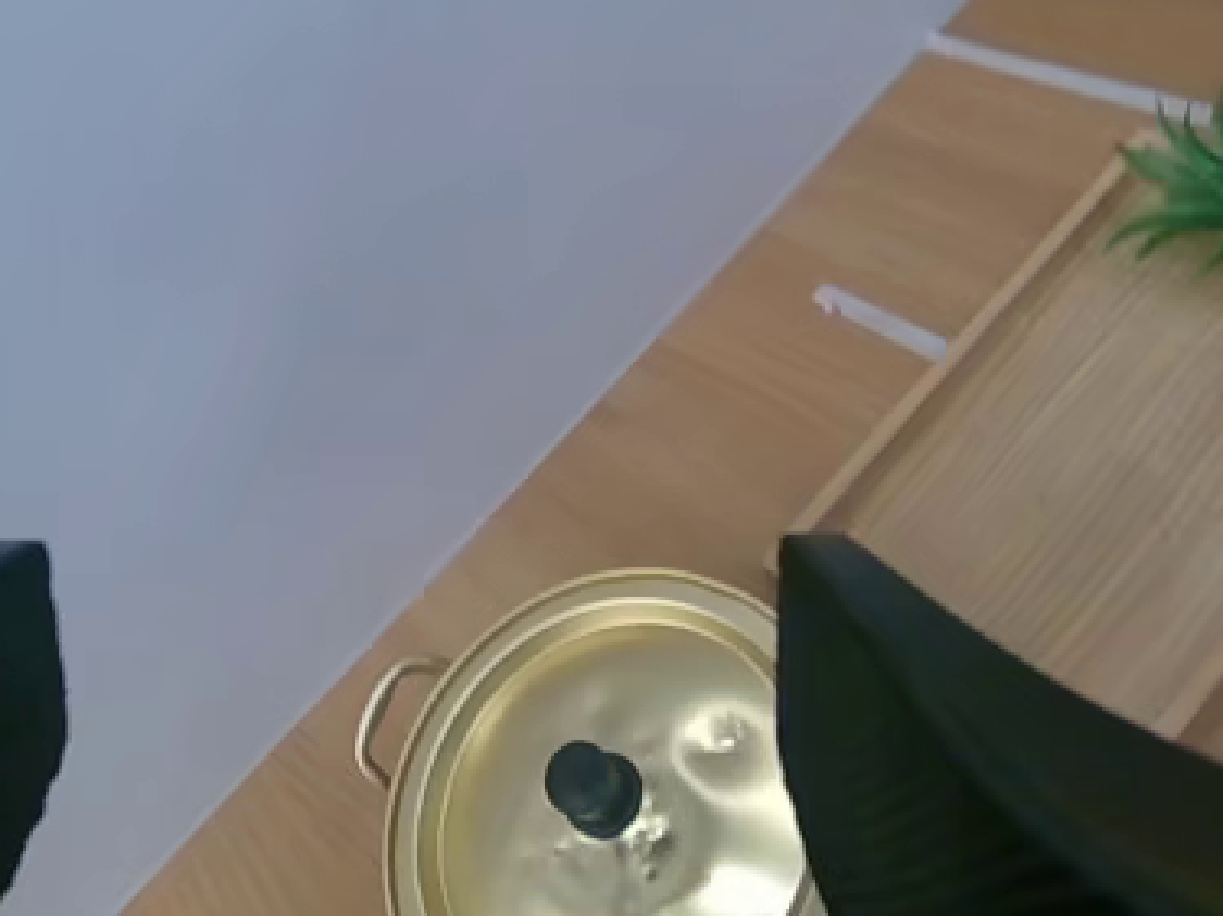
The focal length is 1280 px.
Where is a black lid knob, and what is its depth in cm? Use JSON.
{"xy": [598, 787], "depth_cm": 40.0}
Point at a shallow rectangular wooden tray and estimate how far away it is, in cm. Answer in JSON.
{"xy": [1133, 471], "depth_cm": 48.3}
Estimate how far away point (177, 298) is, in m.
0.479
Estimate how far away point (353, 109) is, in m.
0.495
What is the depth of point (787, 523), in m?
0.549
